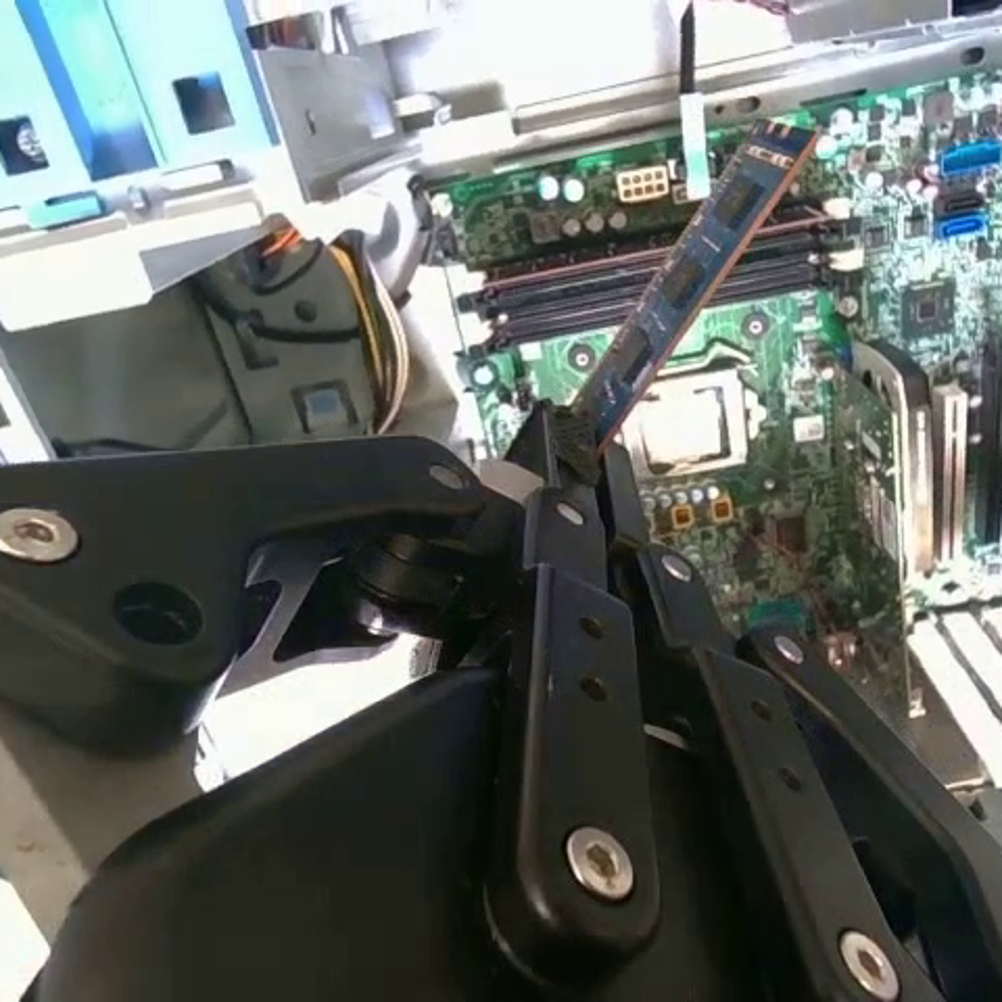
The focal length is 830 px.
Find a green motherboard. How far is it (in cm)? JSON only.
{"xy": [800, 447], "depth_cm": 37.6}
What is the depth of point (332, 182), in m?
0.212
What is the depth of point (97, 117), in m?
0.180
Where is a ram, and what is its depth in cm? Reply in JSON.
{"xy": [698, 253], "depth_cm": 14.8}
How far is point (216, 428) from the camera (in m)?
0.345
